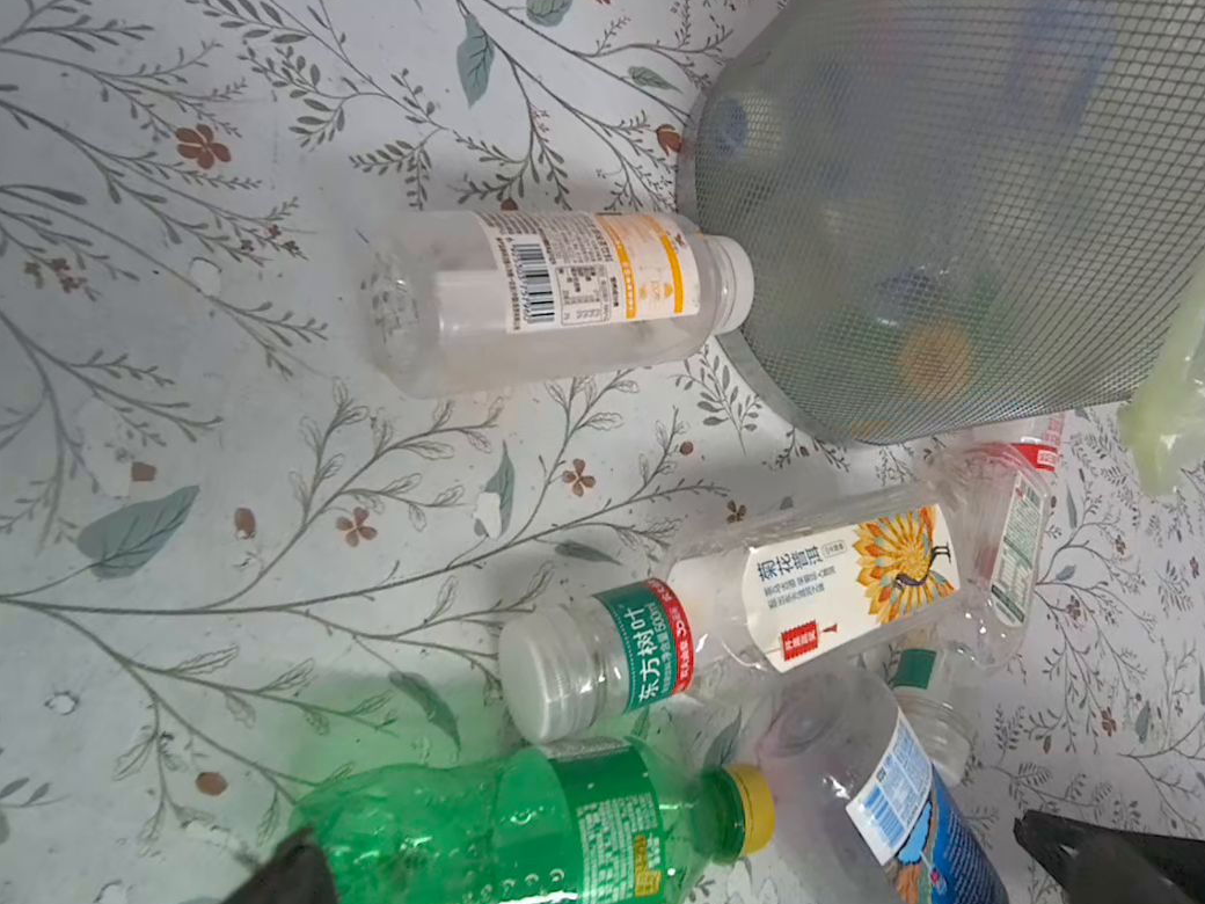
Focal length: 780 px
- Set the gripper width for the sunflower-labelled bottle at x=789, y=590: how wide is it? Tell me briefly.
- I'd say 5.3 cm.
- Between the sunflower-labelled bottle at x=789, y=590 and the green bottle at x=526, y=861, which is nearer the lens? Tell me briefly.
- I'd say the green bottle.
